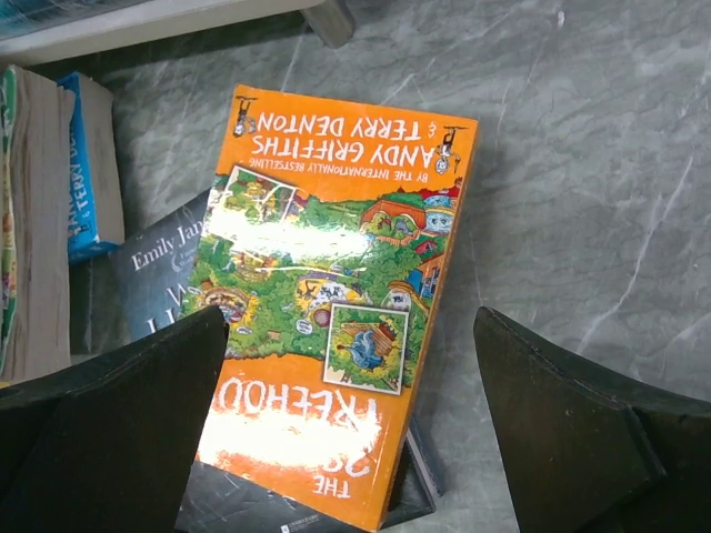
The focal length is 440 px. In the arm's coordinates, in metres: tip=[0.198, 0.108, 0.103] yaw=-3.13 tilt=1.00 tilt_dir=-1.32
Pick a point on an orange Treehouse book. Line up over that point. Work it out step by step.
Orange Treehouse book: at (333, 300)
Going straight down, the gripper lands at: (397, 313)
Gap right in the picture ~ -0.031 m
Gap up in the picture ~ 0.006 m
Picture right, in the arm's axes = (cos(yaw), sin(yaw)) = (cos(-3.13), sin(-3.13)) = (-1.000, -0.012)
Picture up, in the arm's axes = (-sin(yaw), cos(yaw)) = (0.012, -1.000)
Move = gap right * picture right + gap up * picture up = -0.031 * (-1.000, -0.012) + 0.006 * (0.012, -1.000) = (0.031, -0.006) m
Target = tip + move = (0.198, 0.108) + (0.031, -0.006) = (0.229, 0.102) m
Distance to move = sqrt(0.031**2 + (-0.006)**2) = 0.032 m
Lined up to begin with (within 0.02 m)? 0.032 >= 0.02, so no
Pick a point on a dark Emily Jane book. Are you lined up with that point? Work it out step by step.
Dark Emily Jane book: at (161, 278)
Going straight down, the gripper lands at: (397, 313)
Gap right in the picture ~ -0.162 m
Gap up in the picture ~ 0.020 m
Picture right, in the arm's axes = (cos(yaw), sin(yaw)) = (cos(-3.13), sin(-3.13)) = (-1.000, -0.012)
Picture up, in the arm's axes = (-sin(yaw), cos(yaw)) = (0.012, -1.000)
Move = gap right * picture right + gap up * picture up = -0.162 * (-1.000, -0.012) + 0.020 * (0.012, -1.000) = (0.162, -0.018) m
Target = tip + move = (0.198, 0.108) + (0.162, -0.018) = (0.360, 0.090) m
Distance to move = sqrt(0.162**2 + (-0.018)**2) = 0.163 m
Lined up (within 0.02 m)? 0.163 >= 0.02, so no
